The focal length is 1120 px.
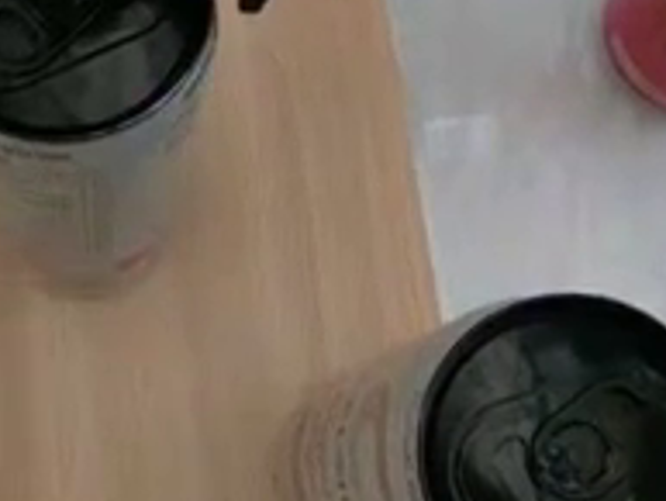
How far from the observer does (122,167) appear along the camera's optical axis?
21.0 centimetres

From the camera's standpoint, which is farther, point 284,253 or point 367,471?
point 284,253

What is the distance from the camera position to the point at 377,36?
0.371m

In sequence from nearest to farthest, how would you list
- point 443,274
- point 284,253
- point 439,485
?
point 439,485 → point 284,253 → point 443,274

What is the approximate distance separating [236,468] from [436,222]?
0.410 feet

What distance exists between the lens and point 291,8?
368mm

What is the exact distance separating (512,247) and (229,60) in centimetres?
12.5

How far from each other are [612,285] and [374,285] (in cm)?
10.8

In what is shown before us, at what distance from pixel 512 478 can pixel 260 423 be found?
6.13 inches

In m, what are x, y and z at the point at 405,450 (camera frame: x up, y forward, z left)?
(-0.034, 0.194, -0.012)

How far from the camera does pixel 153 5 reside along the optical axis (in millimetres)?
196

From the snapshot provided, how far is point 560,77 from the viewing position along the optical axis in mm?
432

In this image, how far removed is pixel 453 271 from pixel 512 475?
218mm

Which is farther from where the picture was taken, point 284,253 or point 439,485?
point 284,253

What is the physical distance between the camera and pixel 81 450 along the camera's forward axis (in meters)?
0.327

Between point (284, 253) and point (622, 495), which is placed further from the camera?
point (284, 253)

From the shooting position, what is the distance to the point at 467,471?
7.54 inches

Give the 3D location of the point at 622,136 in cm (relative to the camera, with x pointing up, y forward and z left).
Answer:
(4.1, 43.1, -10.3)

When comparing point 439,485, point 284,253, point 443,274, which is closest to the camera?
point 439,485

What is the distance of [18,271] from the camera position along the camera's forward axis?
0.334 m

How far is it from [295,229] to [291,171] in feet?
0.062

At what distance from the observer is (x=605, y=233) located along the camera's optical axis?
422 millimetres

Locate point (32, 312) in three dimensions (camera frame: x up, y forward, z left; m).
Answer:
(-0.019, 0.333, 0.092)
